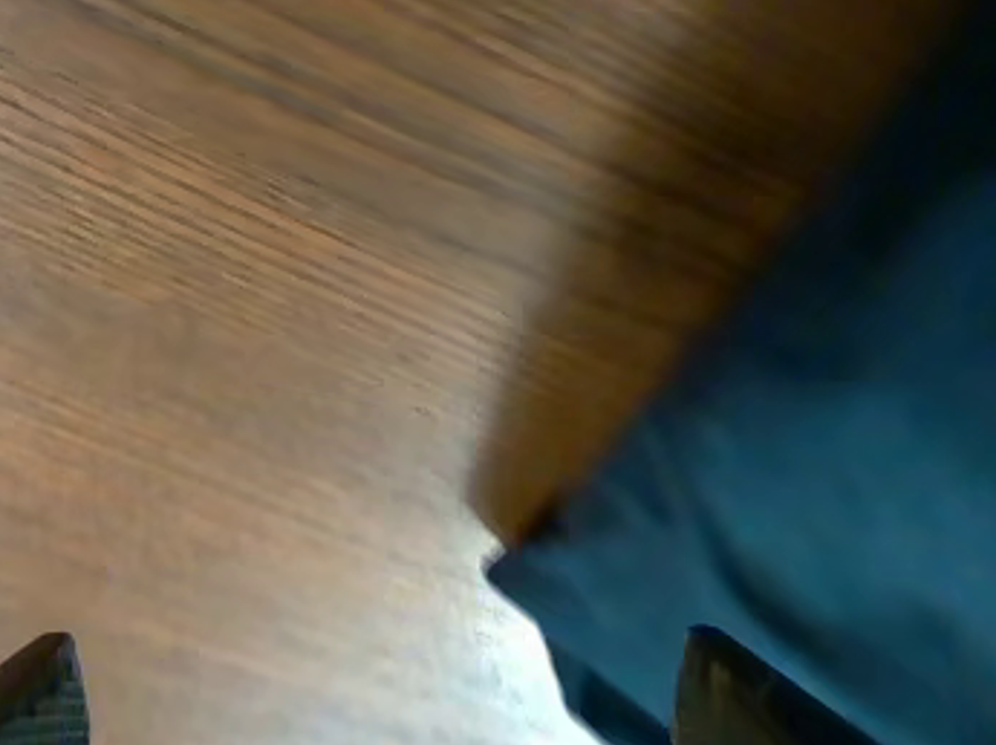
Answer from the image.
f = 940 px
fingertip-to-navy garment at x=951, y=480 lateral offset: 8 cm to the right
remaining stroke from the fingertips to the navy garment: 5 cm
